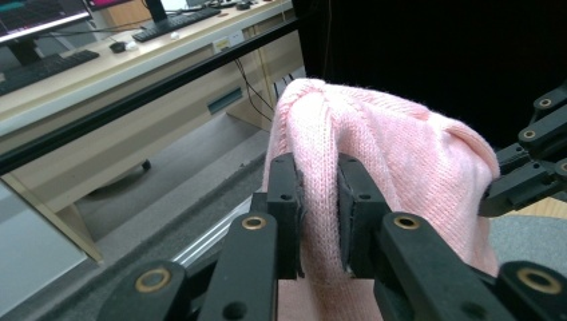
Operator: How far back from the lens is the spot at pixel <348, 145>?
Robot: Somewhere near 0.11 meters.
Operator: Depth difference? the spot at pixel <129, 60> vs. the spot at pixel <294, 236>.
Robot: That's about 1.03 meters.
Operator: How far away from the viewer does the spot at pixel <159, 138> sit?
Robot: 1.34 meters from the camera.
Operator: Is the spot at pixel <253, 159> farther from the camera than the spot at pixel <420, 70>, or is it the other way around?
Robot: My answer is the spot at pixel <253, 159>.
